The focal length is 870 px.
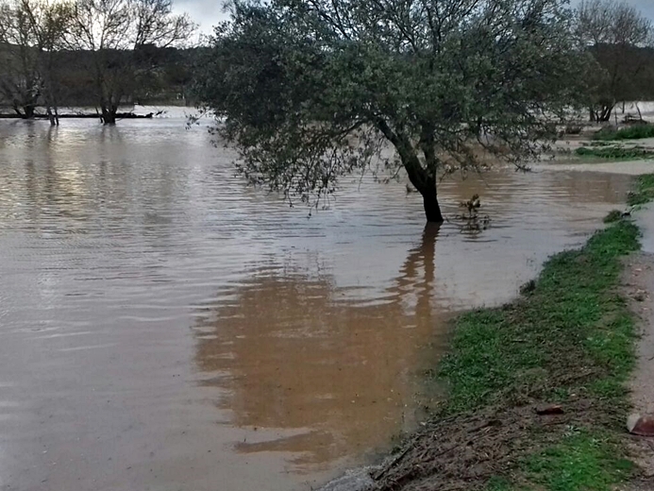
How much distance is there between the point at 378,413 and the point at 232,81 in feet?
29.0

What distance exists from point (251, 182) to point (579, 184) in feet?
42.4

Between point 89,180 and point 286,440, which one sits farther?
point 89,180

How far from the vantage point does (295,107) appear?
50.8 feet

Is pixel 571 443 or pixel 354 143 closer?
pixel 571 443

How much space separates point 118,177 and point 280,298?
19722 mm

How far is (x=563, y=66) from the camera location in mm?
15924

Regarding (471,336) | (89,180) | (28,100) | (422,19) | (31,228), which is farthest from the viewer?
(28,100)

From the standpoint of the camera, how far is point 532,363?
8.50 meters

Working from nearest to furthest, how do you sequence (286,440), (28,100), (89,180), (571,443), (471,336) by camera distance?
(571,443) → (286,440) → (471,336) → (89,180) → (28,100)

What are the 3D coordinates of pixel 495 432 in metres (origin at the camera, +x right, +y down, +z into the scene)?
(1.26, 1.40, 6.48)

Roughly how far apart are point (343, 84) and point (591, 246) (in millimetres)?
5027

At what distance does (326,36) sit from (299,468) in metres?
9.83

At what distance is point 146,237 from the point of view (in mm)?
17976

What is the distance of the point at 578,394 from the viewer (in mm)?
7210

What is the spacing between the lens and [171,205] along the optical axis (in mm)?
23187

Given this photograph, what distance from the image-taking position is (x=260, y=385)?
9.04 meters

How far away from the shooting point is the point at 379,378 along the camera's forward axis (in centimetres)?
911

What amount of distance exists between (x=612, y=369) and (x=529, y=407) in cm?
113

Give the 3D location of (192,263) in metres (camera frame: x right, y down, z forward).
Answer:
(-2.32, 0.32, 15.15)

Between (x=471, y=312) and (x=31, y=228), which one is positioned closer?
(x=471, y=312)

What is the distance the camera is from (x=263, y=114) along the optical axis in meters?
15.9

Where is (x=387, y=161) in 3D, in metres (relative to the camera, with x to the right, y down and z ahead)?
(1.19, -1.65, 17.17)
